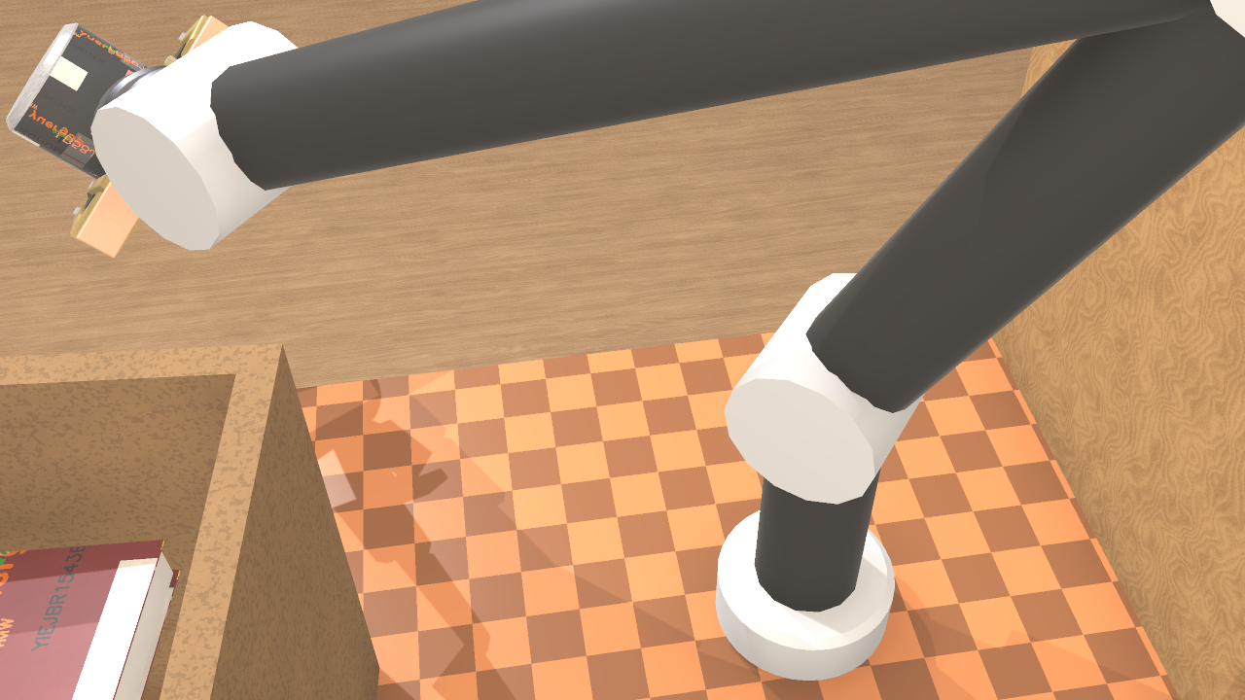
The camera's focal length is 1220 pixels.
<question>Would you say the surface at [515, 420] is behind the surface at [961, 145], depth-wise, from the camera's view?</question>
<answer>nope</answer>
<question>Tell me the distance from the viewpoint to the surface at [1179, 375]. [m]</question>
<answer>0.537 m</answer>
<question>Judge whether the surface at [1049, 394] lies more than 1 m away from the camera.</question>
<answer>nope</answer>
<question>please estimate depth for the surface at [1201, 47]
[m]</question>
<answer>0.306 m</answer>
